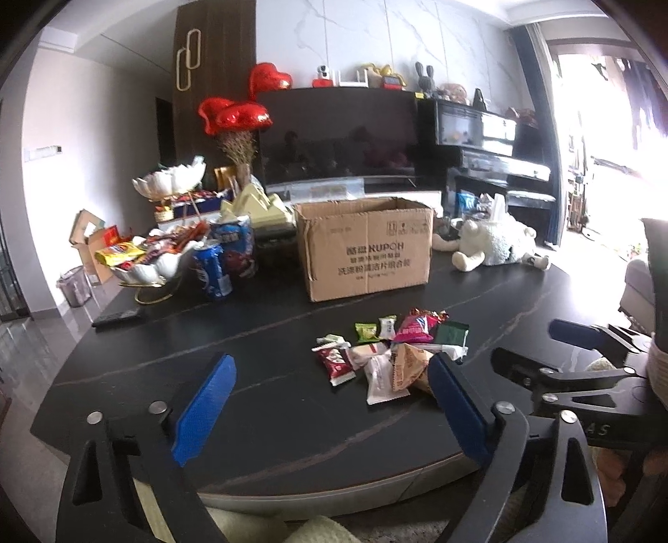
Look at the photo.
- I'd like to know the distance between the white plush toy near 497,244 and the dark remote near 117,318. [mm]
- 880 mm
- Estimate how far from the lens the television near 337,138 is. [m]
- 1.615 m
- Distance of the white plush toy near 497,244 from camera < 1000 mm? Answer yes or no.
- Yes
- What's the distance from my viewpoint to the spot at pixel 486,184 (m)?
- 1.667 m
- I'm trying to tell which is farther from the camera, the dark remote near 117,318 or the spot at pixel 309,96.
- The spot at pixel 309,96
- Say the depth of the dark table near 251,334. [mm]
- 391 mm
